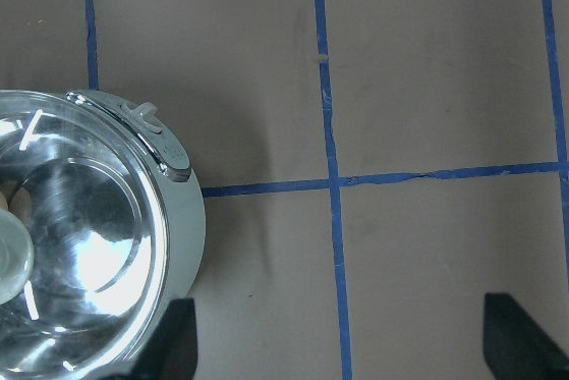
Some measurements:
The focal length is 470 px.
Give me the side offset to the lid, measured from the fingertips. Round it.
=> 23 centimeters left
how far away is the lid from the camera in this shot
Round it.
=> around 44 centimeters
